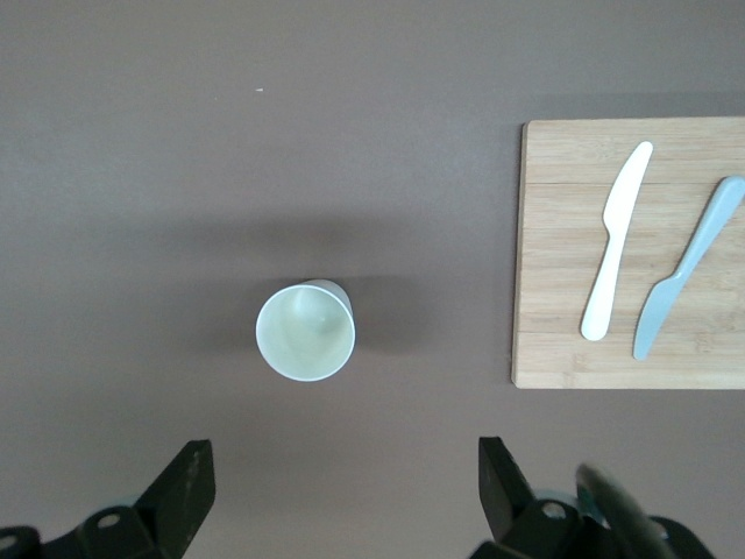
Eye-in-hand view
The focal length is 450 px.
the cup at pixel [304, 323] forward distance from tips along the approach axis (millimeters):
256
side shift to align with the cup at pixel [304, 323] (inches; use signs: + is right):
-2
